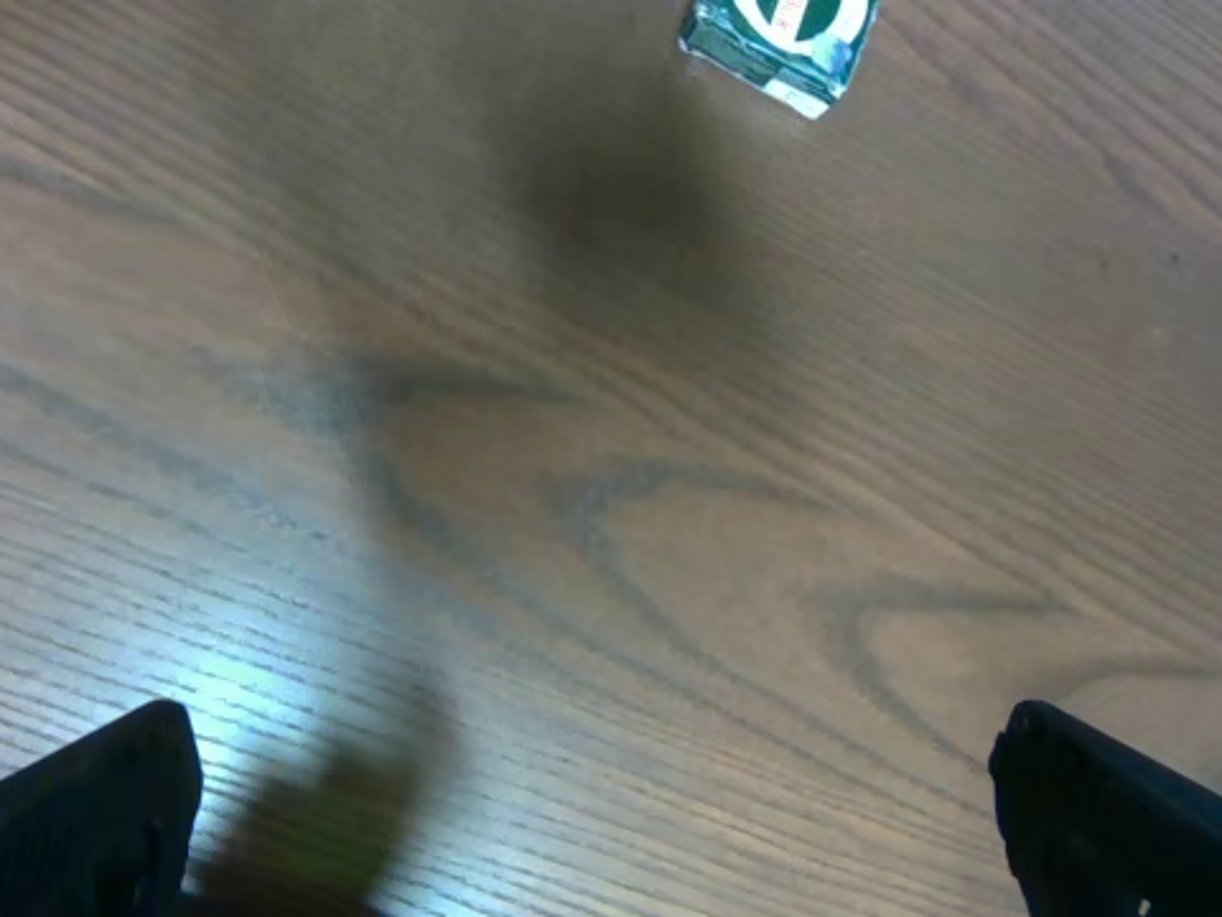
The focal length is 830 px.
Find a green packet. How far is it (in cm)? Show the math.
Location: (782, 42)
Edge pixels: (698, 58), (859, 58)
Span in pixels = 859 - 698 = 161 px
Real span: about 5.8 cm
Distance = focal length * real span / span in pixels = 830 * 5.8 / 161 = 29.9 cm
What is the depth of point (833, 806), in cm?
30.5
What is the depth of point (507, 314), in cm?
28.4
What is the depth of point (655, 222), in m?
0.300
